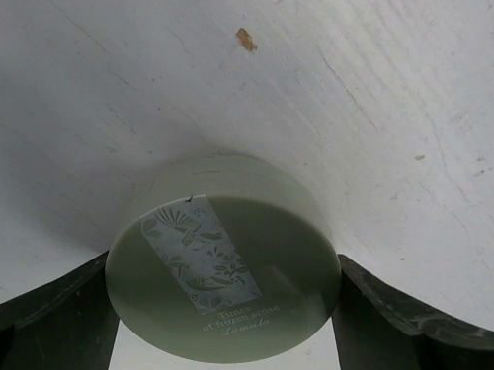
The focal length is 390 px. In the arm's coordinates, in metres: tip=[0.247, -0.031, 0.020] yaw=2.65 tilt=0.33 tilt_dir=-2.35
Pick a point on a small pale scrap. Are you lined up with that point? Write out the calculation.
Small pale scrap: pixel (244, 37)
Going straight down, the gripper lands at: (226, 260)
Error right in the picture ≈ 0.006 m
Error up in the picture ≈ 0.078 m
Picture right, in the arm's axes = (cos(yaw), sin(yaw)) = (cos(2.65), sin(2.65)) = (-0.882, 0.472)
Picture up, in the arm's axes = (-sin(yaw), cos(yaw)) = (-0.472, -0.882)
Move = error right × picture right + error up × picture up = 0.006 × (-0.882, 0.472) + 0.078 × (-0.472, -0.882) = (-0.042, -0.066) m
Target = tip + move = (0.247, -0.031) + (-0.042, -0.066) = (0.205, -0.097) m
Distance to move = √((-0.042)² + (-0.066)²) = 0.078 m
Lined up (within 0.02 m)? 0.078 ≥ 0.02, so no
